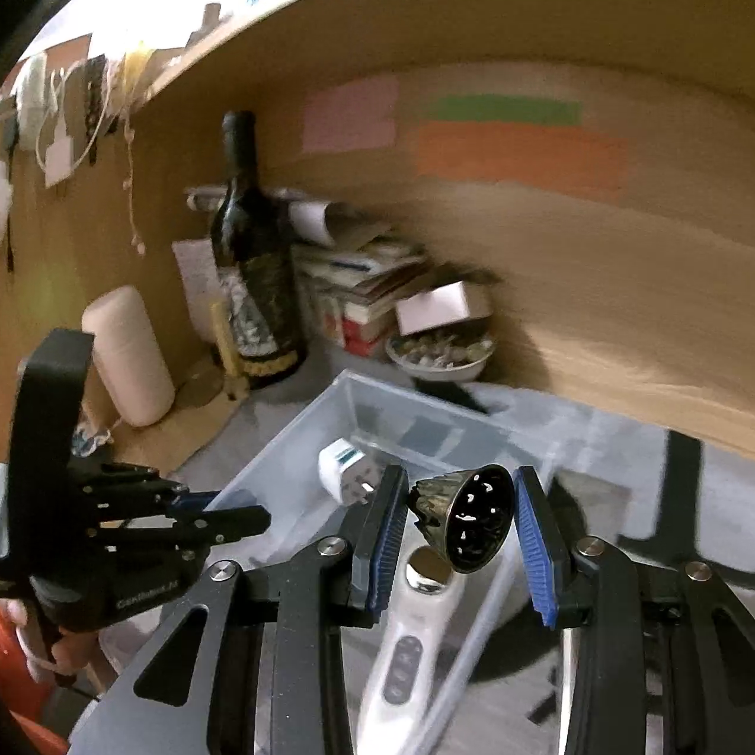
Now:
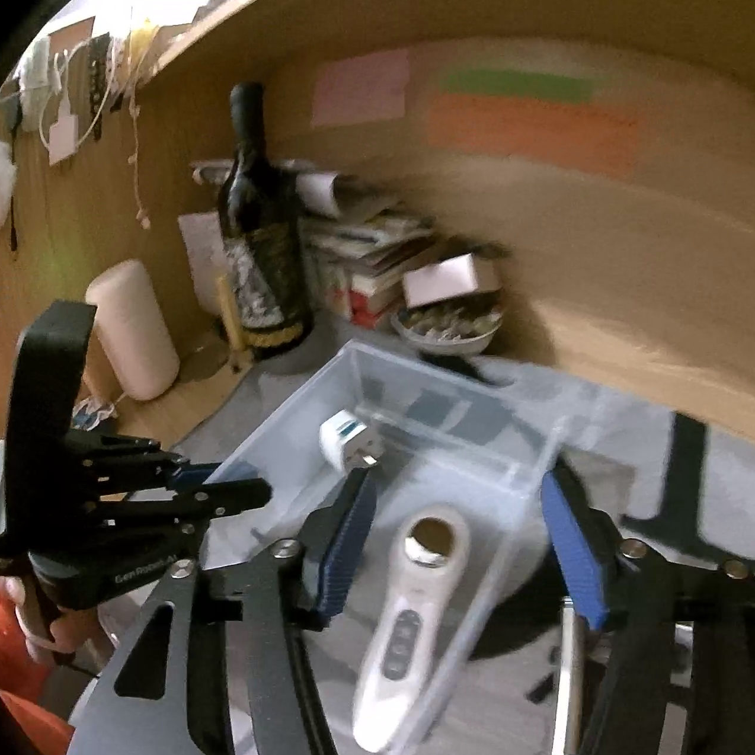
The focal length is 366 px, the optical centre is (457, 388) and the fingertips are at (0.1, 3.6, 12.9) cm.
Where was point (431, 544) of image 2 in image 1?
[429, 571]
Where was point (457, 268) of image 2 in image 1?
[449, 295]
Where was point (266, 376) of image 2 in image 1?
[262, 404]
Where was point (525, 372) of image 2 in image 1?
[519, 397]
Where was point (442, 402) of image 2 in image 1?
[437, 429]
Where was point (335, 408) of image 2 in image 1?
[332, 436]
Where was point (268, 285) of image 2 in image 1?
[262, 315]
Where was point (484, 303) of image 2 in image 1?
[476, 329]
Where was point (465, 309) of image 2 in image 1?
[457, 336]
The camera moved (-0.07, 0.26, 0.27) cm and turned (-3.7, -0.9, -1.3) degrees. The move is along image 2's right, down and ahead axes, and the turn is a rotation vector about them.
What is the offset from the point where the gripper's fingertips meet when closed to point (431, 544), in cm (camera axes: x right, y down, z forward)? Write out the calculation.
In image 1: (429, 571)
Lens distortion: too large to triangulate
Depth ≈ 18.8 cm
Right of the camera ≈ -1.4 cm
Down from the camera ≈ 8.6 cm
From the fingertips = (right, down, depth) - fingertips = (-1.4, 8.6, 18.8) - (0.1, 3.6, 12.9) = (-1.5, 5.0, 5.9) cm
Between the fingers? no
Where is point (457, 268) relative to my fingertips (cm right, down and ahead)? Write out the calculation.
In image 1: (449, 295)
Lens distortion: small
With the camera's turn undone = (449, 295) rotated by (3.7, 0.9, 1.3) degrees = (457, 269)
Shift in y = 269 - 268 = 1 px, too small to triangulate
Depth ≈ 31.4 cm
Right of the camera ≈ 0.0 cm
Down from the camera ≈ -10.7 cm
From the fingertips = (right, down, depth) - fingertips = (0.0, -10.7, 31.4) - (0.1, 3.6, 12.9) = (-0.1, -14.3, 18.5) cm
Between the fingers? no
